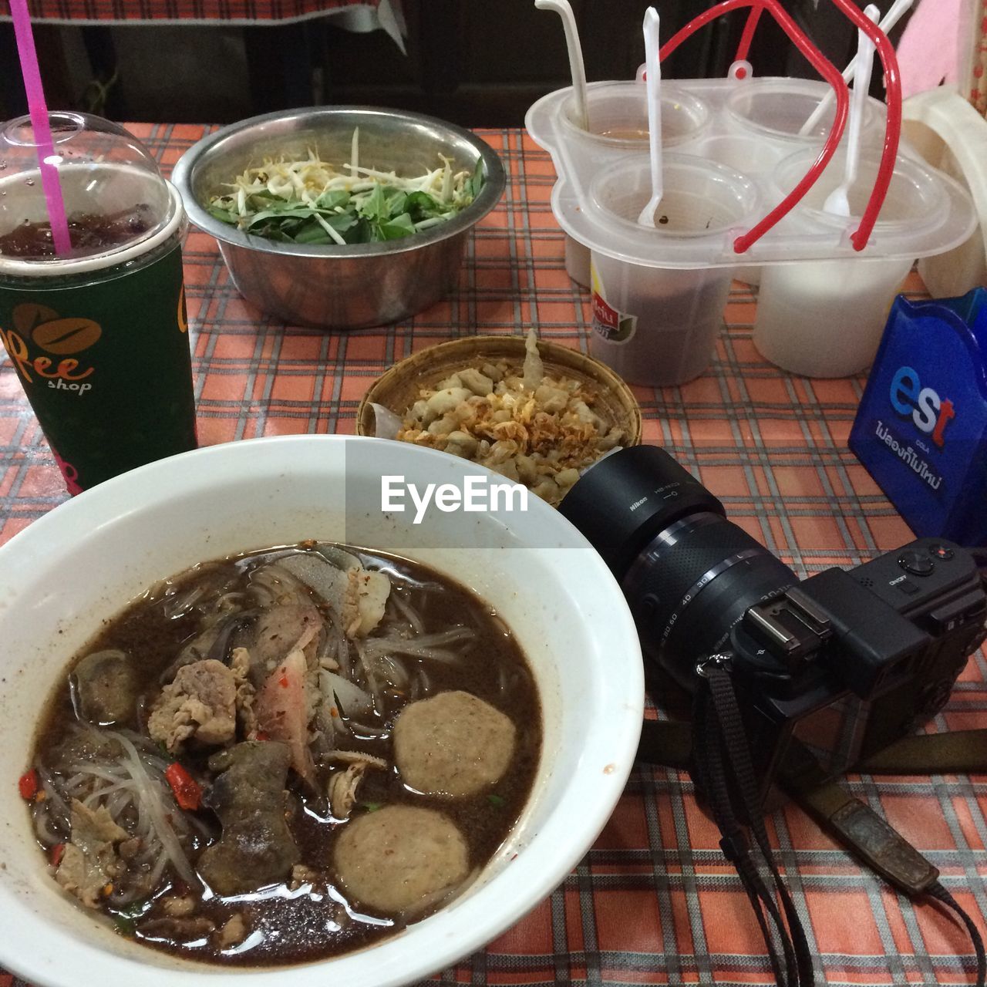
* **the woven bamboo basket observed depth:** 23.5 inches
* **the camera lens at <672, 555> / the woven bamboo basket at <496, 349> distance:** 6.3 inches
* **pixel <473, 727> range from camera:** 17.6 inches
* **depth at pixel <80, 437>:** 20.5 inches
